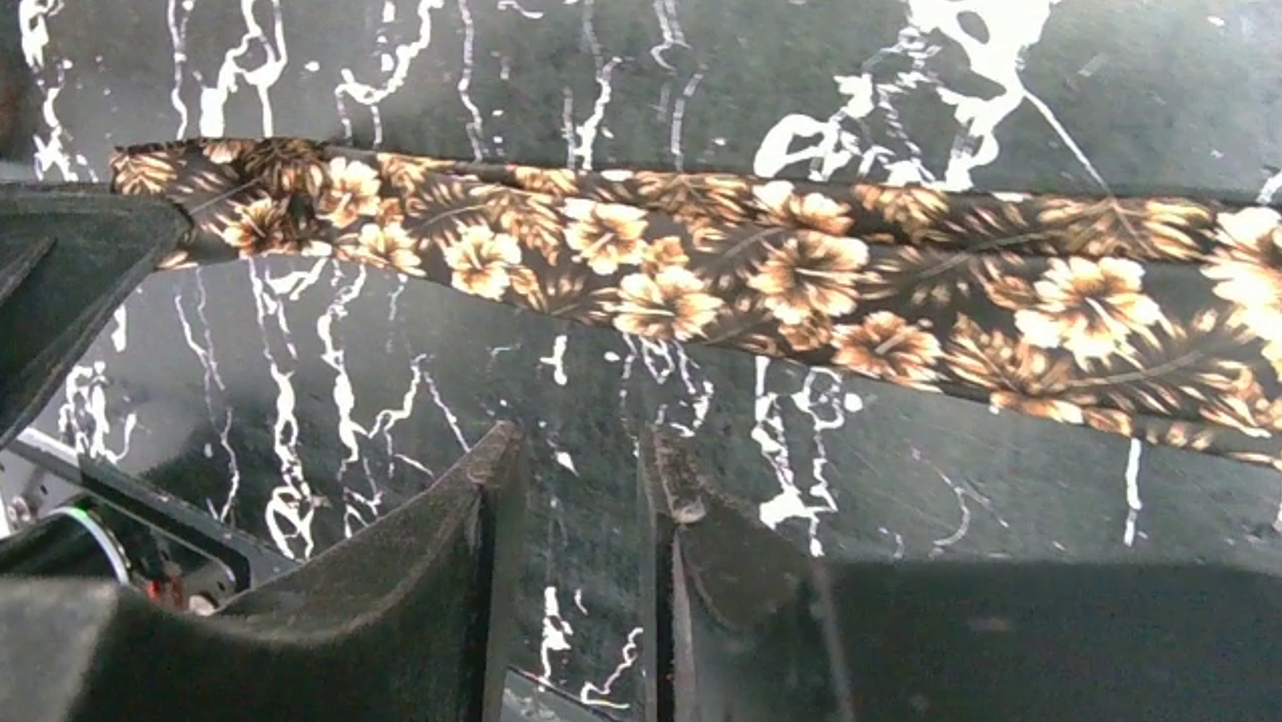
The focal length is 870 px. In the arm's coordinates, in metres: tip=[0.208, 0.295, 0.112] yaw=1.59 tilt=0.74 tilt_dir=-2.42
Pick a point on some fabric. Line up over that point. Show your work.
Fabric: at (1208, 326)
Spot straight below the gripper: (765, 312)
Offset right in the image ≈ 0.094 m
Offset up in the image ≈ 0.011 m
Image right, in the arm's axes = (cos(yaw), sin(yaw)) = (cos(1.59), sin(1.59)) = (-0.019, 1.000)
Image up, in the arm's axes = (-sin(yaw), cos(yaw)) = (-1.000, -0.019)
Move = offset right × image right + offset up × image up = 0.094 × (-0.019, 1.000) + 0.011 × (-1.000, -0.019) = (-0.013, 0.094) m
Goal = tip + move = (0.208, 0.295) + (-0.013, 0.094) = (0.195, 0.389) m
Distance to move = √((-0.013)² + 0.094²) = 0.095 m
Already lined up (within 0.02 m)? 0.095 ≥ 0.02, so no
